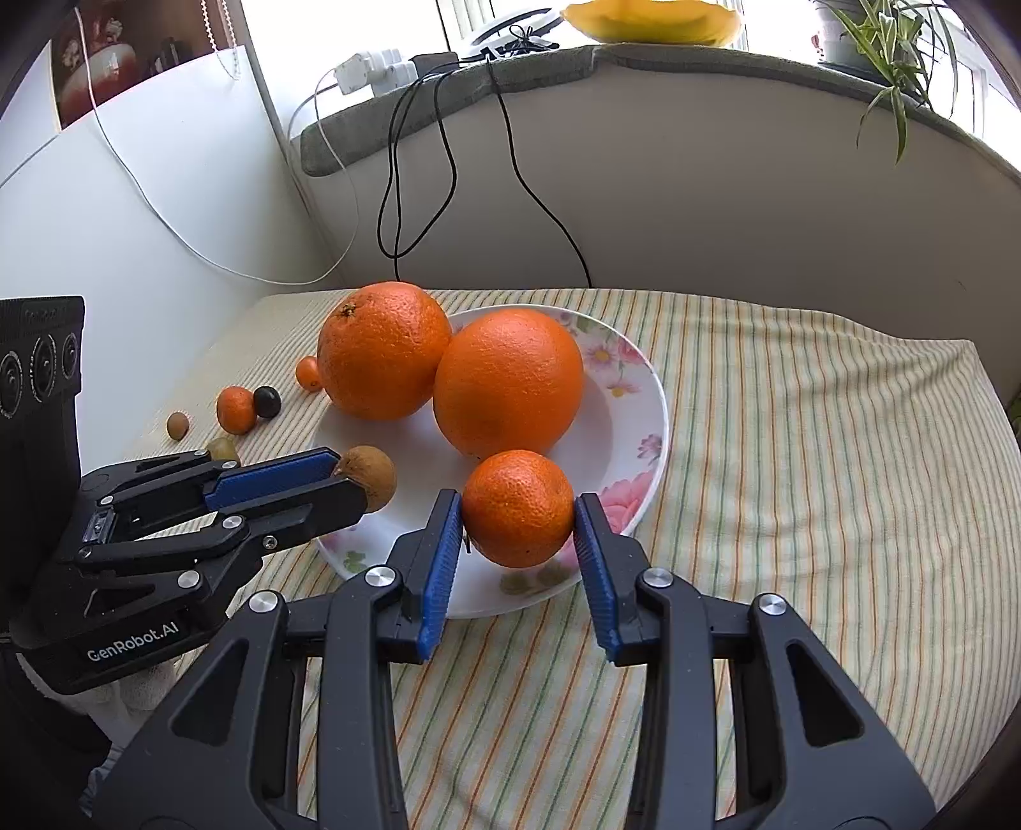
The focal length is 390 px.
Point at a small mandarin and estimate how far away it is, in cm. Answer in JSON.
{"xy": [519, 508], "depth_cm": 10.6}
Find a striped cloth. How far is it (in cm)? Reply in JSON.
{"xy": [798, 447], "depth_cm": 16.3}
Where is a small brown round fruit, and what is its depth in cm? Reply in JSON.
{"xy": [374, 477], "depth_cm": 13.7}
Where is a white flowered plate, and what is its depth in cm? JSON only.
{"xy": [639, 409], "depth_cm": 16.9}
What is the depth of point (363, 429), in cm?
20.8
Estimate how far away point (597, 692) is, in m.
0.11
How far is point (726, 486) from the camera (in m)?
0.16
